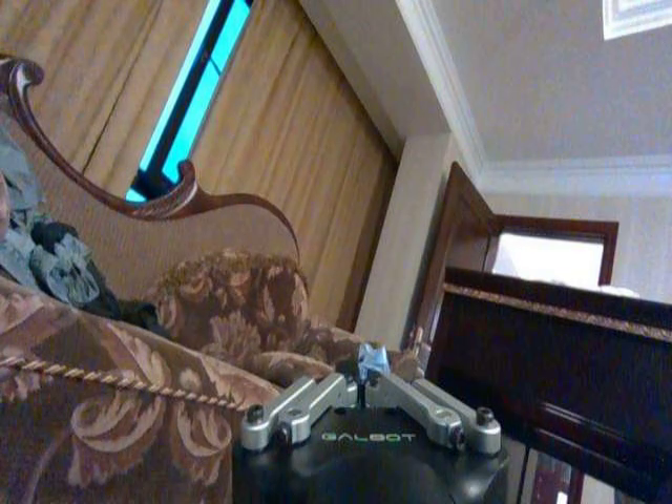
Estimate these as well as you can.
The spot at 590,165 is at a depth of 117.0 inches.
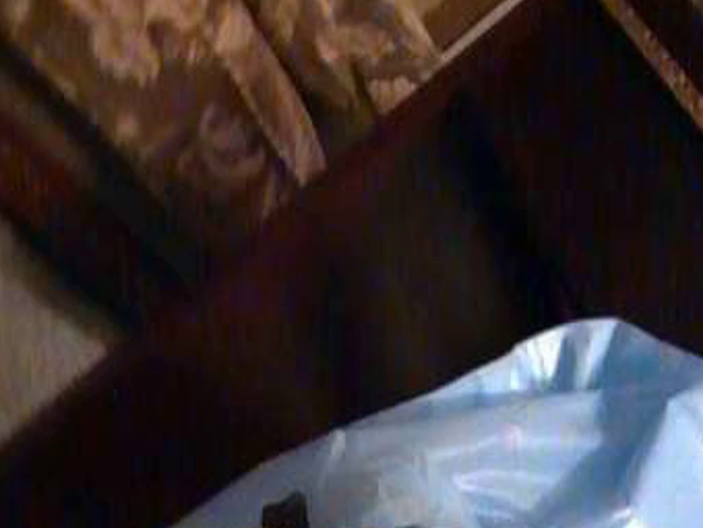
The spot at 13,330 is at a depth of 37.4 inches.
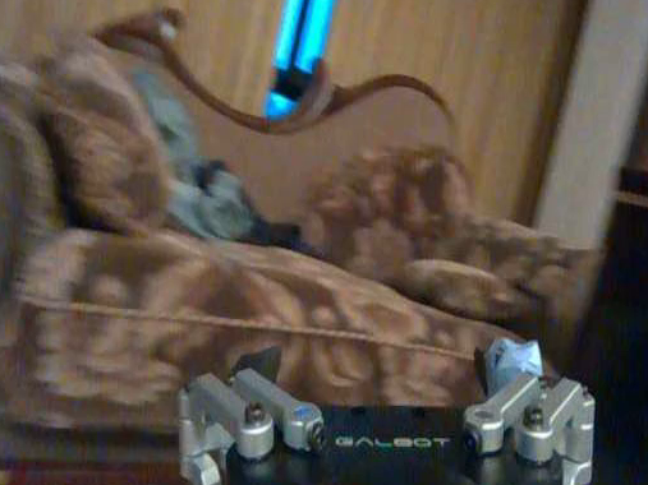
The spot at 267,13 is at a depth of 85.7 inches.
